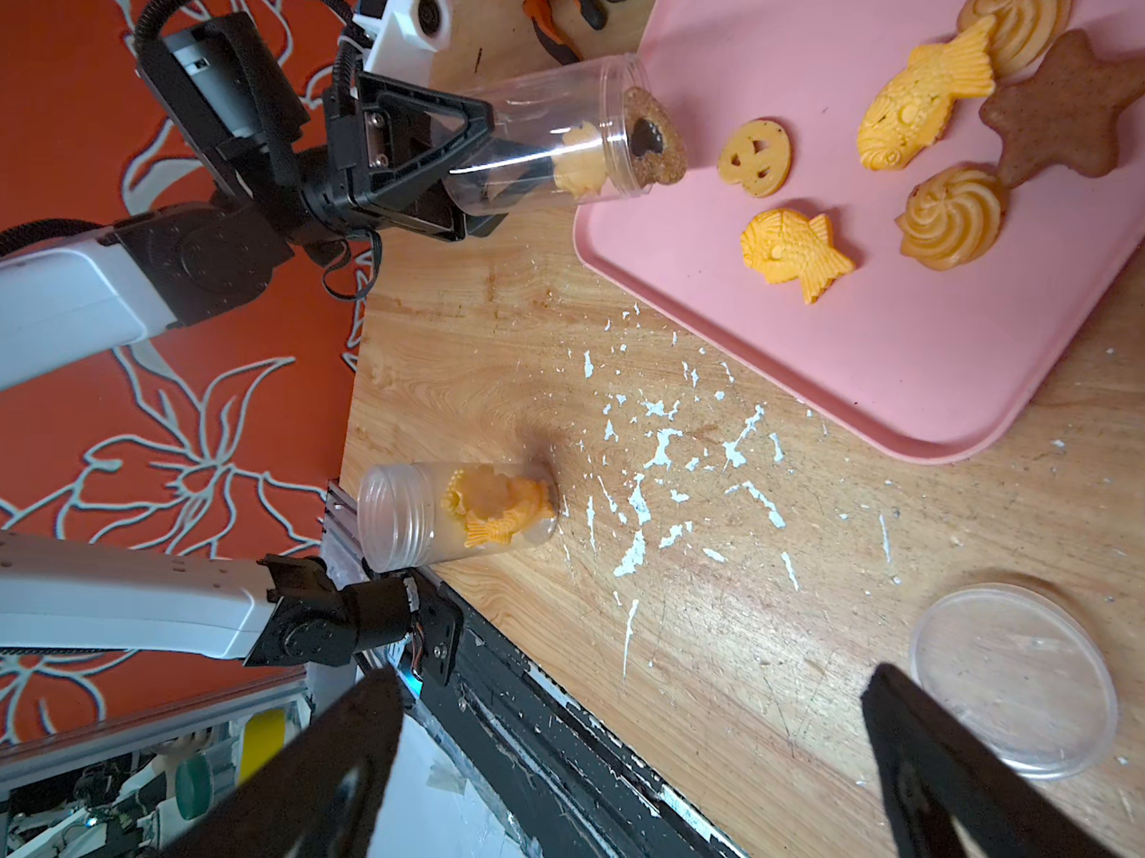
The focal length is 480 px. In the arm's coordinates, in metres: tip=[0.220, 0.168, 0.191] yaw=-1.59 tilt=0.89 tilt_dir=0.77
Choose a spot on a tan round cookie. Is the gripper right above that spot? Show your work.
Tan round cookie: at (656, 145)
Where the gripper would land: (884, 571)
Offset right in the image ≈ -0.102 m
Offset up in the image ≈ 0.226 m
Image right, in the arm's axes = (cos(yaw), sin(yaw)) = (cos(-1.59), sin(-1.59)) = (-0.019, -1.000)
Image up, in the arm's axes = (-sin(yaw), cos(yaw)) = (1.000, -0.019)
Move = offset right × image right + offset up × image up = -0.102 × (-0.019, -1.000) + 0.226 × (1.000, -0.019) = (0.228, 0.098) m
New position = tip + move = (0.220, 0.168) + (0.228, 0.098) = (0.448, 0.266) m
Distance to move = √(0.228² + 0.098²) = 0.248 m
Lined up (within 0.02 m)? 0.248 ≥ 0.02, so no
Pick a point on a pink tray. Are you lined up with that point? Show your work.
Pink tray: at (927, 334)
Where the gripper would land: (884, 571)
Offset right in the image ≈ 0.025 m
Offset up in the image ≈ 0.102 m
Image right, in the arm's axes = (cos(yaw), sin(yaw)) = (cos(-1.59), sin(-1.59)) = (-0.019, -1.000)
Image up, in the arm's axes = (-sin(yaw), cos(yaw)) = (1.000, -0.019)
Move = offset right × image right + offset up × image up = 0.025 × (-0.019, -1.000) + 0.102 × (1.000, -0.019) = (0.102, -0.027) m
New position = tip + move = (0.220, 0.168) + (0.102, -0.027) = (0.322, 0.141) m
Distance to move = √(0.102² + (-0.027)²) = 0.106 m
Lined up (within 0.02 m)? 0.106 ≥ 0.02, so no
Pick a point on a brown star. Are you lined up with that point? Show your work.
Brown star: at (1069, 104)
Where the gripper would land: (884, 571)
Offset right in the image ≈ 0.079 m
Offset up in the image ≈ 0.172 m
Image right, in the arm's axes = (cos(yaw), sin(yaw)) = (cos(-1.59), sin(-1.59)) = (-0.019, -1.000)
Image up, in the arm's axes = (-sin(yaw), cos(yaw)) = (1.000, -0.019)
Move = offset right × image right + offset up × image up = 0.079 × (-0.019, -1.000) + 0.172 × (1.000, -0.019) = (0.170, -0.082) m
New position = tip + move = (0.220, 0.168) + (0.170, -0.082) = (0.390, 0.086) m
Distance to move = √(0.170² + (-0.082)²) = 0.189 m
Lined up (within 0.02 m)? 0.189 ≥ 0.02, so no
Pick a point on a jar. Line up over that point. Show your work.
Jar: at (527, 134)
Where the gripper would land: (884, 571)
Offset right in the image ≈ -0.158 m
Offset up in the image ≈ 0.231 m
Image right, in the arm's axes = (cos(yaw), sin(yaw)) = (cos(-1.59), sin(-1.59)) = (-0.019, -1.000)
Image up, in the arm's axes = (-sin(yaw), cos(yaw)) = (1.000, -0.019)
Move = offset right × image right + offset up × image up = -0.158 × (-0.019, -1.000) + 0.231 × (1.000, -0.019) = (0.234, 0.154) m
New position = tip + move = (0.220, 0.168) + (0.234, 0.154) = (0.454, 0.322) m
Distance to move = √(0.234² + 0.154²) = 0.280 m
Lined up to begin with (within 0.02 m)? 0.280 ≥ 0.02, so no
